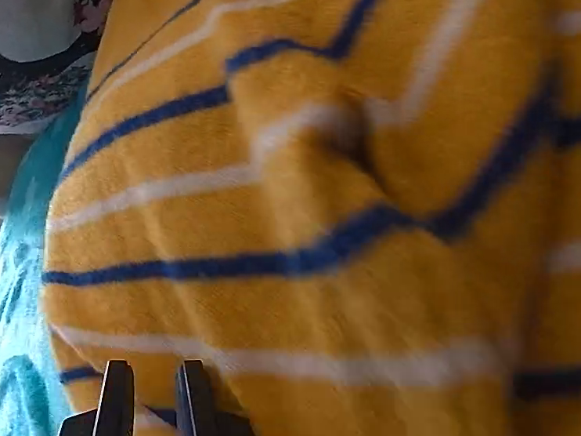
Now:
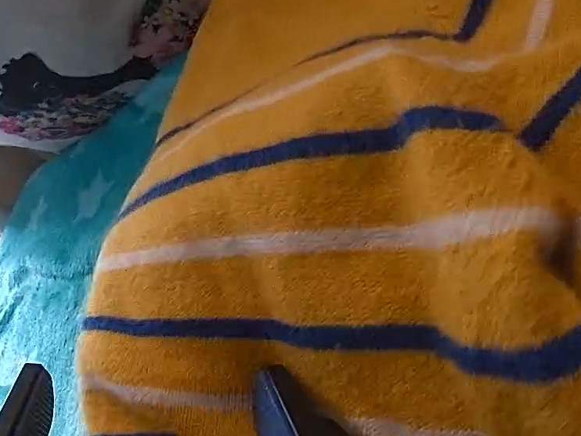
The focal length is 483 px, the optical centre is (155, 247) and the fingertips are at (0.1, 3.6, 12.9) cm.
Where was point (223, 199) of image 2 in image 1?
[120, 160]
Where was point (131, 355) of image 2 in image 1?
[75, 302]
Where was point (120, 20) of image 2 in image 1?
[61, 2]
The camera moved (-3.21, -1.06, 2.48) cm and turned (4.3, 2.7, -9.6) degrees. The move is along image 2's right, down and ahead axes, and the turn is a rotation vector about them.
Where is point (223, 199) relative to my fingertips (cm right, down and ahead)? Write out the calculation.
Match in image 1: (120, 160)
Lens distortion: small
Without the rotation = (120, 160) rotated by (-4.3, -2.7, 9.6) degrees = (110, 190)
Disparity in x = 110 - 223 = -113 px
Pixels from centre = 110 - 155 = -45 px
Depth = (focal length * move right - pixels from centre * move ahead) / disparity = (483 * (-3.21) - (-45) * 2.48) / (-113) = (-1550.43 - (-111.6)) / (-113) = -1438.83 / (-113) = 12.7 cm
Right of the camera = (x - centre x) * depth / focal length = (223 - 155) * 12.7 / 483 = 1.8 cm
Down from the camera = (y - centre y) * depth / focal length = (199 - 247) * 12.7 / 483 = -1.3 cm
Offset = (right, down, depth) - fingertips = (1.8, -1.3, 12.7) - (0.1, 3.6, 12.9) = (1.7, -4.9, -0.2) cm
If I closed now, would that point be between the fingertips? no
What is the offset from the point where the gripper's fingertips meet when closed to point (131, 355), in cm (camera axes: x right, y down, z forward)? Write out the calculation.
Match in image 1: (75, 302)
Lens distortion: small
Without the rotation = (75, 302) rotated by (-4.3, -2.7, 9.6) degrees = (39, 323)
Disparity in x = 39 - 131 = -92 px
Pixels from centre = 39 - 155 = -116 px
Depth = (focal length * move right - pixels from centre * move ahead) / disparity = (483 * (-3.21) - (-116) * 2.48) / (-92) = (-1550.43 - (-287.68)) / (-92) = -1262.75 / (-92) = 13.7 cm
Right of the camera = (x - centre x) * depth / focal length = (131 - 155) * 13.7 / 483 = -0.7 cm
Down from the camera = (y - centre y) * depth / focal length = (355 - 247) * 13.7 / 483 = 3.1 cm
Offset = (right, down, depth) - fingertips = (-0.7, 3.1, 13.7) - (0.1, 3.6, 12.9) = (-0.8, -0.5, 0.8) cm
If I closed now, would that point be between the fingertips? maybe
